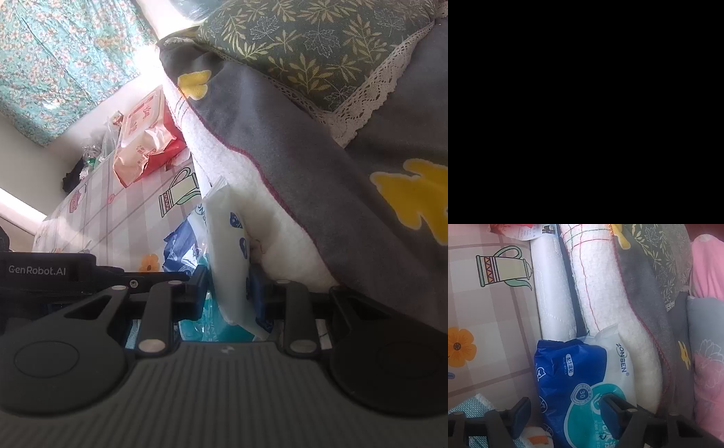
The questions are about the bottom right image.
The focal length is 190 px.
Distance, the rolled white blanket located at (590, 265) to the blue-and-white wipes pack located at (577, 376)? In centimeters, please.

11

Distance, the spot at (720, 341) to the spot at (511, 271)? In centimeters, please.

44

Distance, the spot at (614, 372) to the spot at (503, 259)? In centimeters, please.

16

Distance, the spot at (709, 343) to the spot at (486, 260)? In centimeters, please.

47

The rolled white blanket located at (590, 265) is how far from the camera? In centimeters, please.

19

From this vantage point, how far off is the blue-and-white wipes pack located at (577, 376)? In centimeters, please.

15

